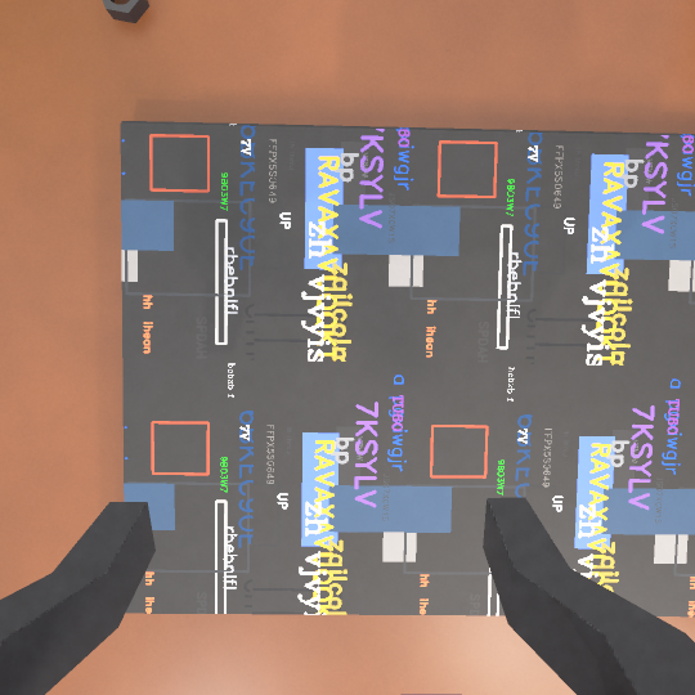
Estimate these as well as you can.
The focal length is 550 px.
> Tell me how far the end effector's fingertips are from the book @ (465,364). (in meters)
0.08 meters
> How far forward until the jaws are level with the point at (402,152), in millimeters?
75 millimeters
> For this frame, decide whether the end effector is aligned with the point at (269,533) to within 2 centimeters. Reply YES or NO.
NO
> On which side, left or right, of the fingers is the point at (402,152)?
right
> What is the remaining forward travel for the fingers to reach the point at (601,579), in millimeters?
37 millimeters
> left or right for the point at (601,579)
right
